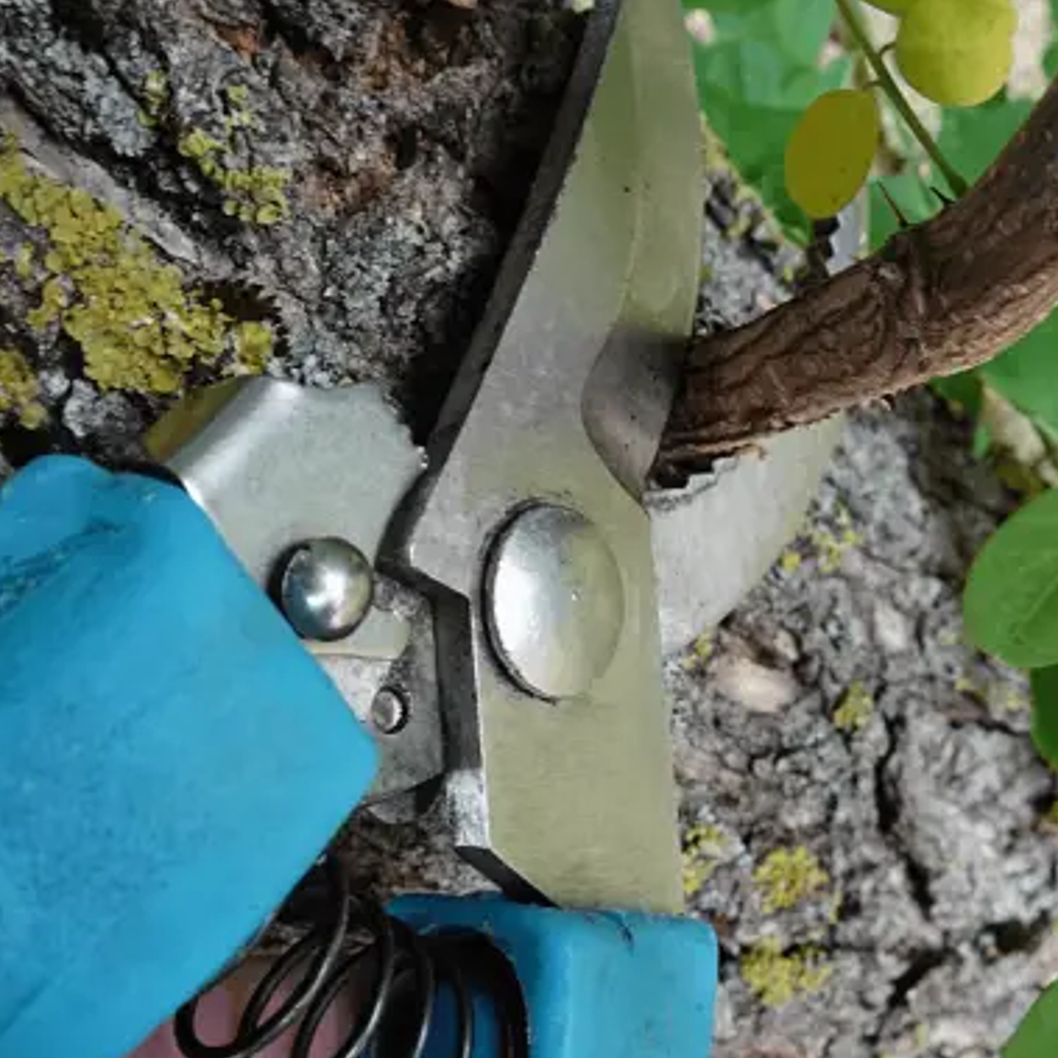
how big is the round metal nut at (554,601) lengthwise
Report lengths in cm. 1.6 centimetres
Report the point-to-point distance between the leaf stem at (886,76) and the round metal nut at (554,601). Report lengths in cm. 5.5 centimetres
